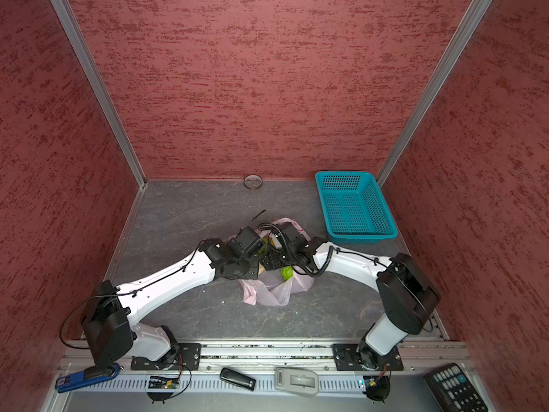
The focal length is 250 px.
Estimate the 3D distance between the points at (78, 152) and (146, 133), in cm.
30.9
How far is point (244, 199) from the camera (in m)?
1.17
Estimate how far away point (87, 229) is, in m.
0.85
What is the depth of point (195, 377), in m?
0.72
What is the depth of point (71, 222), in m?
0.78
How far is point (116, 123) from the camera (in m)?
1.00
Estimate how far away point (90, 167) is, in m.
0.88
